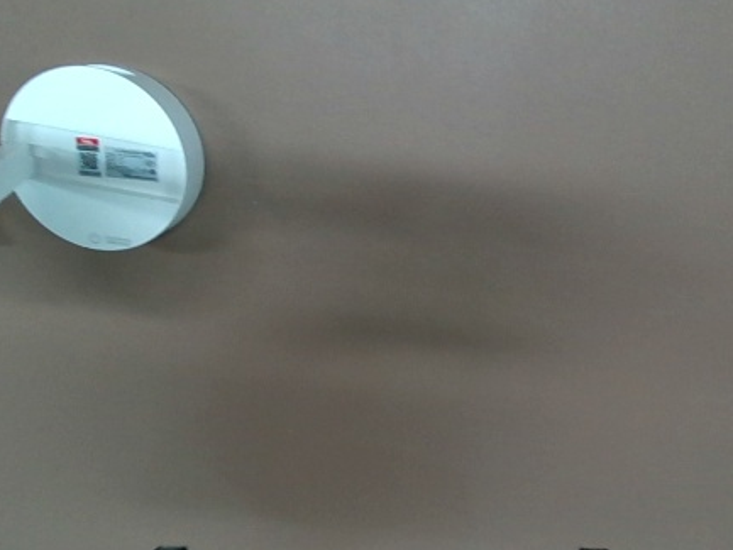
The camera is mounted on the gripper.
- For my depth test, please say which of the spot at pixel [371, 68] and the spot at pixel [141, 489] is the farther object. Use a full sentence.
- Of the spot at pixel [371, 68] and the spot at pixel [141, 489], the one with the larger depth is the spot at pixel [141, 489].
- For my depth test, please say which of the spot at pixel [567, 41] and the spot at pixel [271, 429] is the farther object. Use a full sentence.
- Of the spot at pixel [567, 41] and the spot at pixel [271, 429], the one with the larger depth is the spot at pixel [271, 429].
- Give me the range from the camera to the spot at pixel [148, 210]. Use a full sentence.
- From the look of it, the spot at pixel [148, 210] is 456 mm from the camera.
